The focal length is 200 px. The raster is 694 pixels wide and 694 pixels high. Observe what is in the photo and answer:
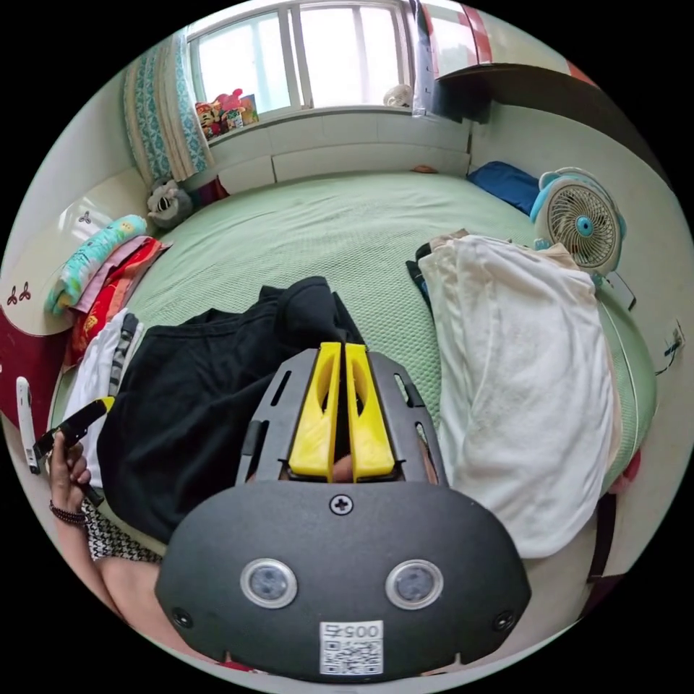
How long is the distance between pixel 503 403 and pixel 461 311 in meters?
0.087

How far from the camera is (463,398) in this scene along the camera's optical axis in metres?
0.160

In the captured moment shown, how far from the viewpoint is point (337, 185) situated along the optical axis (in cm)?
76.8

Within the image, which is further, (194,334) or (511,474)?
(194,334)

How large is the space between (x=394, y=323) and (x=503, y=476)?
0.709 ft

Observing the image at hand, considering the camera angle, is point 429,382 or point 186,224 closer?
point 429,382

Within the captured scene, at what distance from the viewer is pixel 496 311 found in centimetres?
14.9

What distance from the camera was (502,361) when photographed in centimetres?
13.4

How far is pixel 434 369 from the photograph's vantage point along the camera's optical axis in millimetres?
230

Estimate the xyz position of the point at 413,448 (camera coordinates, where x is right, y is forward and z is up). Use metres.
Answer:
(0.022, 0.065, -0.034)

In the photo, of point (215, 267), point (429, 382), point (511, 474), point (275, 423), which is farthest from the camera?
point (215, 267)

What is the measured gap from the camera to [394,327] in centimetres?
26.7

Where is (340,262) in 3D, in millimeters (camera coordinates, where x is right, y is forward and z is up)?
(-17, 360, 170)

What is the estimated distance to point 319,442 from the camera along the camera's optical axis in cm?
6.7

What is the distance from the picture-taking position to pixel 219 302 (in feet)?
1.095

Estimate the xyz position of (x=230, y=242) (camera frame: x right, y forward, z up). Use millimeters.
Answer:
(-355, 492, 326)

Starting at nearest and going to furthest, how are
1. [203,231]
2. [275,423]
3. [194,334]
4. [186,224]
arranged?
[275,423], [194,334], [203,231], [186,224]

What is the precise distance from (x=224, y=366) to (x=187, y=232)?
970 mm

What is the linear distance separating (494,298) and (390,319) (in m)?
0.143

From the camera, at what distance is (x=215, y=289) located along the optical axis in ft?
1.177

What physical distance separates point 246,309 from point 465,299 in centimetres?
31.9

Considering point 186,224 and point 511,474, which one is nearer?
point 511,474

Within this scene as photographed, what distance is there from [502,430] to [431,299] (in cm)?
15.3
